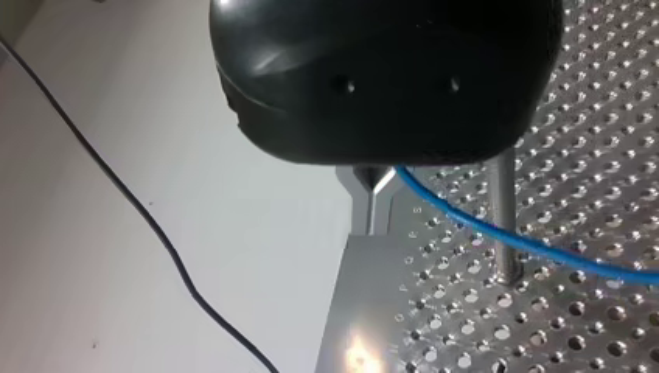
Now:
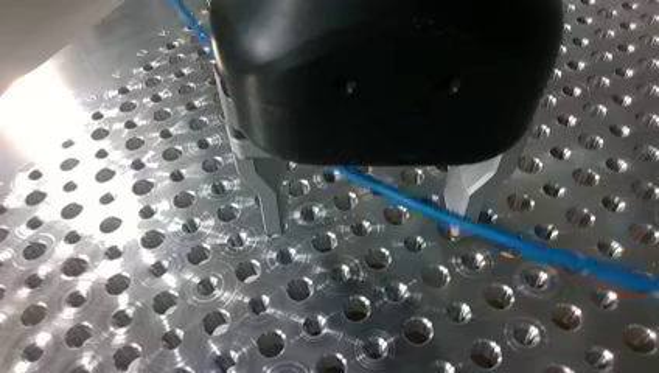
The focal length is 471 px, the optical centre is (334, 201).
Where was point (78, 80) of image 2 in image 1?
[375, 298]
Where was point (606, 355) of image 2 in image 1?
out of view
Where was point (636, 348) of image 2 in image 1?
out of view
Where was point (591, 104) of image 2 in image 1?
out of view
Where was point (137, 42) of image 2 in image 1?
[398, 248]
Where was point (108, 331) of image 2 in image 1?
out of view
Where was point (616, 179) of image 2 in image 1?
out of view
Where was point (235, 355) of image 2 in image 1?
out of view
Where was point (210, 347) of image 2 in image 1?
out of view
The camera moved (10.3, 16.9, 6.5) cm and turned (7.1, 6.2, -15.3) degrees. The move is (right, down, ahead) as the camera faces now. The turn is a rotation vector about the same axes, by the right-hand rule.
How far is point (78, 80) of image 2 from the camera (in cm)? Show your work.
Match in image 1: (375, 298)
Lens distortion: small
Corrected for the turn = (375, 298) rotated by (-7.1, -6.2, 15.3) degrees = (289, 361)
Shift in y = 361 - 80 = 281 px
Pixels from centre = 361 - 201 = 160 px
Depth = (focal length * move down - pixels from centre * move ahead) / shift = (471 * 16.9 - 160 * 6.5) / 281 = (7959.9 - 1040) / 281 = 6919.9 / 281 = 24.6 cm
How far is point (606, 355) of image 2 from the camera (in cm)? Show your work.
Match in image 1: out of view, so can't triangulate
Depth by eye ~ 13.6 cm
